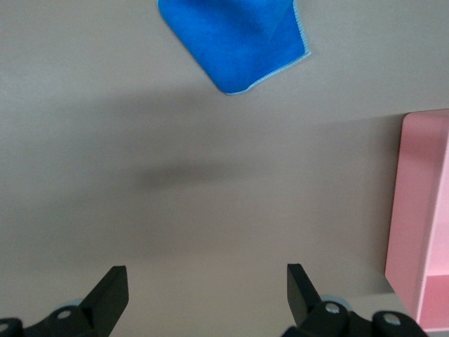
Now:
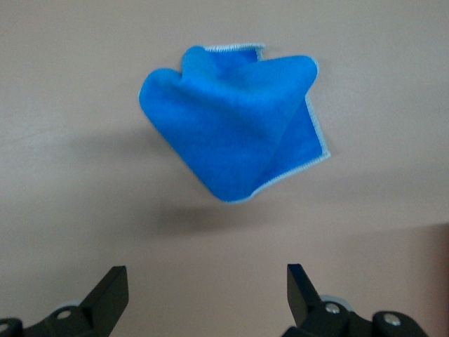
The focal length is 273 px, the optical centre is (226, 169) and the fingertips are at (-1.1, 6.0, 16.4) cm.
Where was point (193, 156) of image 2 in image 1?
[202, 52]
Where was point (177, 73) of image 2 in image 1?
out of view
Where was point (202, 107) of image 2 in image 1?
[211, 8]
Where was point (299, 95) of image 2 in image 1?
out of view
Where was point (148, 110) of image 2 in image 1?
[166, 13]
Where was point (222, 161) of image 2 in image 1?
[226, 56]
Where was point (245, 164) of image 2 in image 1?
[244, 58]
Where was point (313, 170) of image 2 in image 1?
[297, 68]
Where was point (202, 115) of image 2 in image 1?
[210, 15]
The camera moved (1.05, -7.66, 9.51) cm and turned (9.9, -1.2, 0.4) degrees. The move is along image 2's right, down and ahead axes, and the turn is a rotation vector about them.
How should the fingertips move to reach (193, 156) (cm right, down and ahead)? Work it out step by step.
Match in image 1: (202, 52)
Lens distortion: small
Corrected for the turn = (202, 52) rotated by (-9.9, 1.2, -0.4) degrees = (208, 105)
Parallax in y = 105 - 156 = -51 px
Pixels from centre = 105 - 169 = -64 px
Depth = (focal length * move down - pixels from centre * move ahead) / parallax = (273 * (-7.66) - (-64) * 9.51) / (-51) = (-2091.18 - (-608.64)) / (-51) = -1482.54 / (-51) = 29.1 cm
Right of the camera = (x - centre x) * depth / focal length = (193 - 226) * 29.1 / 273 = -3.5 cm
Down from the camera = (y - centre y) * depth / focal length = (156 - 169) * 29.1 / 273 = -1.4 cm
Offset = (right, down, depth) - fingertips = (-3.5, -1.4, 29.1) - (-1.1, 6.0, 16.4) = (-2.4, -7.4, 12.7) cm
Would the fingertips close on that exact spot? no
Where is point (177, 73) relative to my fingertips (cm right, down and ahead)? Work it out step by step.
Match in image 1: out of view, so can't triangulate
Estimated depth ≈ 23.0 cm
Right of the camera = (x - centre x) * depth / focal length = (177 - 226) * 23.0 / 273 = -4.1 cm
Down from the camera = (y - centre y) * depth / focal length = (73 - 169) * 23.0 / 273 = -8.1 cm
Offset = (right, down, depth) - fingertips = (-4.1, -8.1, 23.0) - (-1.1, 6.0, 16.4) = (-3.0, -14.1, 6.6) cm
Would the fingertips close on that exact spot? no
